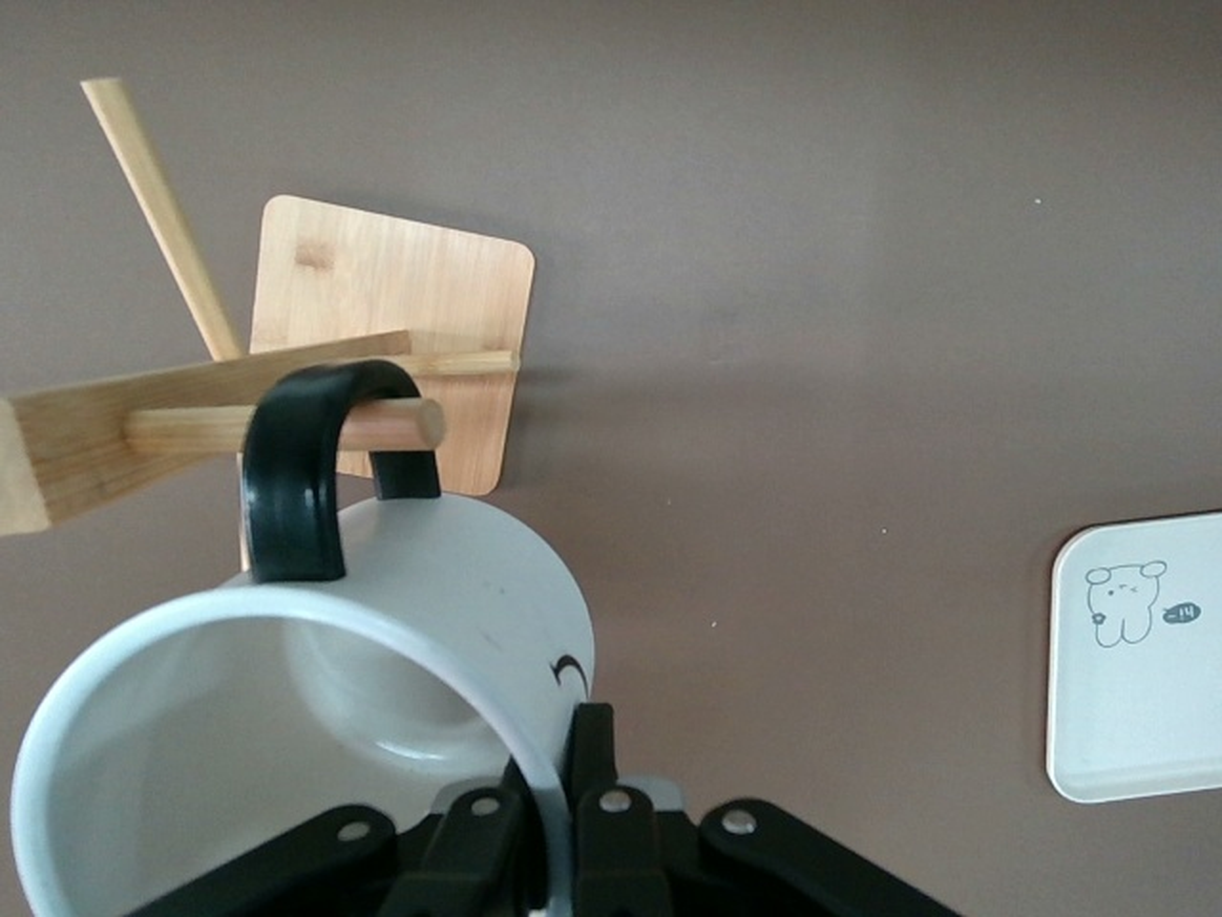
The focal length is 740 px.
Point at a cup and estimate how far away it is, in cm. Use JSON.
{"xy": [401, 648], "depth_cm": 11.5}
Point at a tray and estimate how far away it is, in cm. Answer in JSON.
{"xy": [1135, 673], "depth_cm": 53.8}
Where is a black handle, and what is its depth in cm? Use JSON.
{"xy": [291, 447], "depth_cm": 12.0}
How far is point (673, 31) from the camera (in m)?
0.43
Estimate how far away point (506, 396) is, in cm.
46.1
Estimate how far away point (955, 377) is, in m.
0.48
